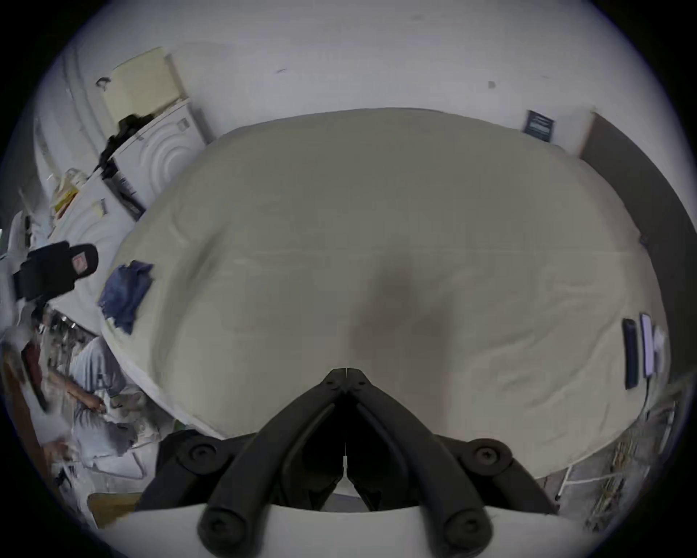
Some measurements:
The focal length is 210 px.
Q: How far is the spot at (380, 313) from me, looking through this camera? Reply in plain English.
A: It's 24.9 centimeters away.
Q: Give me the depth of the spot at (402, 233). Reply in plain English.
A: Around 30.4 centimeters.
Q: How far does the camera sit from the spot at (509, 191)? Reply in plain English.
A: 33.3 centimeters from the camera.
Q: Estimate the camera's range to the spot at (311, 105). Reply in plain English.
A: Estimated at 80.4 centimeters.
Q: Estimate how far from the lens the spot at (510, 392) is. Reply in plain English.
A: Approximately 17.5 centimeters.
Q: the spot at (405, 306) or the spot at (333, 184) nearer to camera
Reply in plain English.
A: The closer one is the spot at (405, 306).
